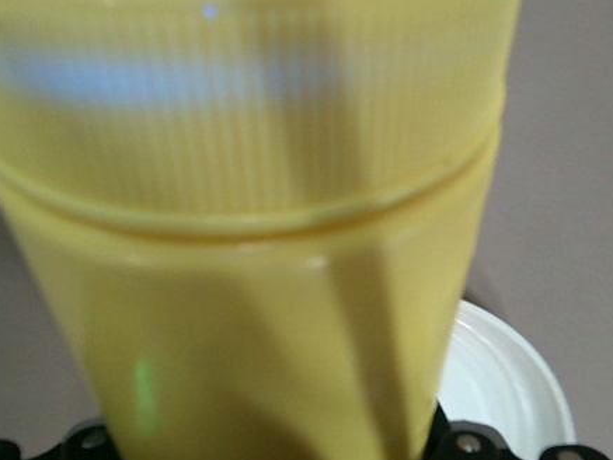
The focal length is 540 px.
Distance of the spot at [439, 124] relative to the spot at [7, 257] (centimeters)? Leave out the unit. 18
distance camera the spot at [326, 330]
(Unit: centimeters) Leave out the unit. 10
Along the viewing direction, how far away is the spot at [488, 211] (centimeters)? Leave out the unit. 24
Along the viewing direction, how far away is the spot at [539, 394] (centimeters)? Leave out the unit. 25
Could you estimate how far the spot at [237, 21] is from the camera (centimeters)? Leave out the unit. 11
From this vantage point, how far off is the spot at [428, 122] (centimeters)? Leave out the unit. 22
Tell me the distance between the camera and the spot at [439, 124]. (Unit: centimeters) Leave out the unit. 22
